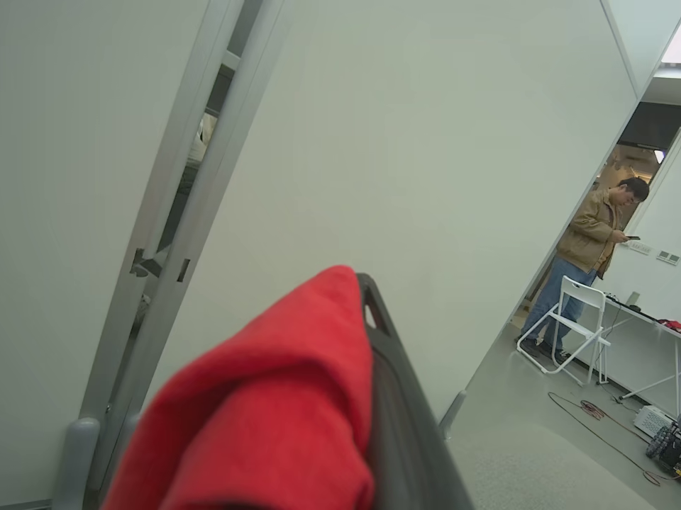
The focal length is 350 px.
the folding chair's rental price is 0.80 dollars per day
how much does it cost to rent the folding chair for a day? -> it costs 0.80 dollars per day to rent the folding chair.
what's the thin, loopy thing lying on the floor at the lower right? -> a cable
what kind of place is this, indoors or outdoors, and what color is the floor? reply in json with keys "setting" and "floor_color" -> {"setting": "indoors", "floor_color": "grey"}
Tell me how far into the scene the person near x=594, y=248 sits, measured from the camera. -> 2.601 metres
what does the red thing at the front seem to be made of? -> soft fabric
Tell me the distance between the camera and the white chair near x=572, y=318. -> 2.748 metres
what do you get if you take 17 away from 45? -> taking 17 away from 45 leaves 28.
the depth at pixel x=519, y=169? -> 0.774 metres
